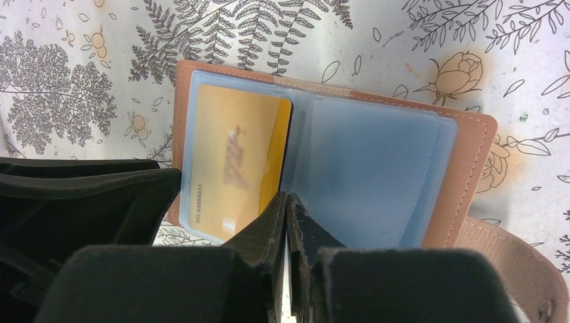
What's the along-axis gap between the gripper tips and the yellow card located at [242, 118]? Around 1.2 inches.
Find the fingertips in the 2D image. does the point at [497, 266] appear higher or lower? Lower.
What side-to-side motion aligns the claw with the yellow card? Left by 0.9 inches.
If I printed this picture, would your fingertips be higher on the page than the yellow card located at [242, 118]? No.
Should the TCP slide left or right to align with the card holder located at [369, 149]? Right.
